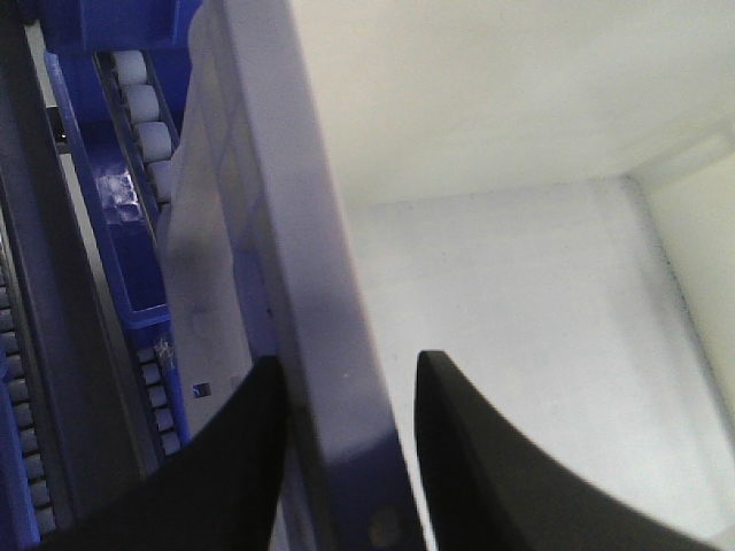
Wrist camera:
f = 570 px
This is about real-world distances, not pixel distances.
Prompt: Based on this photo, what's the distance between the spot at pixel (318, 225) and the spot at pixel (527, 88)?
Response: As the crow flies, the spot at pixel (318, 225) to the spot at pixel (527, 88) is 17.2 cm.

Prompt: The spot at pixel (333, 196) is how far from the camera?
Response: The z-distance from the camera to the spot at pixel (333, 196) is 10.9 cm.

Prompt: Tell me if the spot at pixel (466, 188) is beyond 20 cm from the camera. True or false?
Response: True

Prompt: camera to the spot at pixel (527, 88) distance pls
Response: By my estimate, the spot at pixel (527, 88) is 24.5 cm from the camera.

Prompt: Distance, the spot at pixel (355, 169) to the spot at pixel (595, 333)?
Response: The real-world distance between the spot at pixel (355, 169) and the spot at pixel (595, 333) is approximately 20.9 cm.

